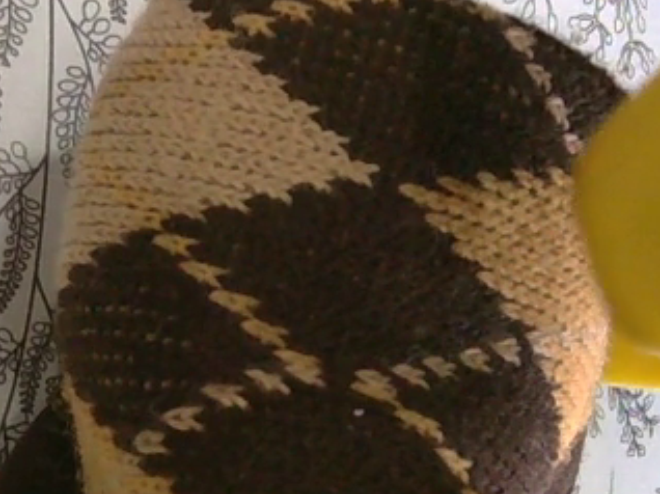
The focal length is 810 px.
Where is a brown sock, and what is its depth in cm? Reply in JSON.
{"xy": [326, 393], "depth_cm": 6.4}
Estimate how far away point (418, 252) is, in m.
0.068
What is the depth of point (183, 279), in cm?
6.8
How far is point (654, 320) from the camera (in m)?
0.051
